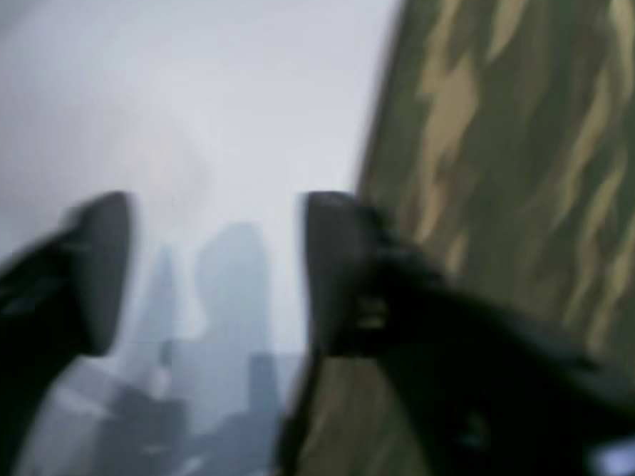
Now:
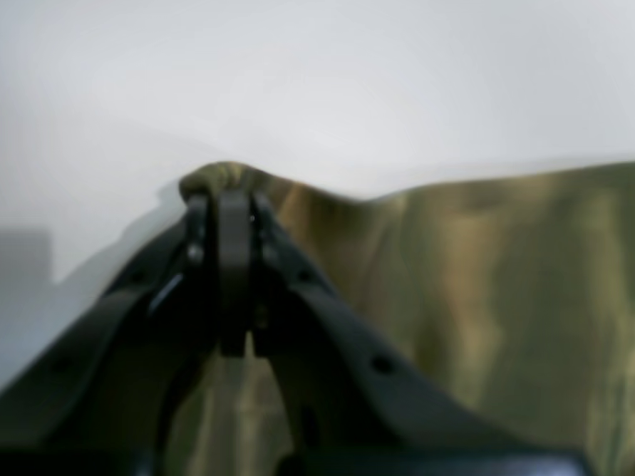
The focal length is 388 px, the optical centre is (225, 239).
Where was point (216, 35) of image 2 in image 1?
[374, 18]
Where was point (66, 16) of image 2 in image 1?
[257, 4]
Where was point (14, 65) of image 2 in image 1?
[215, 40]
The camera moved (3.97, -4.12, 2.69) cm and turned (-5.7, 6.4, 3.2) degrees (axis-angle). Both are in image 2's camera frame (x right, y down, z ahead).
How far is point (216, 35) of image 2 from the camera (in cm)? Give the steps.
Match in image 1: (374, 18)
Lens distortion: small
Corrected for the turn = (374, 18) rotated by (5.7, -6.4, -3.2) degrees = (320, -34)
Parallax in x = 320 - 216 = 104 px
Pixels from centre = 320 - 225 = 95 px
Depth = (focal length · move right - pixels from centre · move ahead) / parallax = (388 · 3.97 - 95 · 2.69) / 104 = (1540.36 - 255.55) / 104 = 1284.81 / 104 = 12.4 cm
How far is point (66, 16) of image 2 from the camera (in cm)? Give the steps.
Match in image 1: (257, 4)
Lens distortion: small
Corrected for the turn = (257, 4) rotated by (5.7, -6.4, -3.2) degrees = (199, -52)
Parallax in x = 199 - 66 = 133 px
Pixels from centre = 199 - 225 = -26 px
Depth = (focal length · move right - pixels from centre · move ahead) / parallax = (388 · 3.97 - (-26) · 2.69) / 133 = (1540.36 - (-69.94)) / 133 = 1610.3 / 133 = 12.1 cm
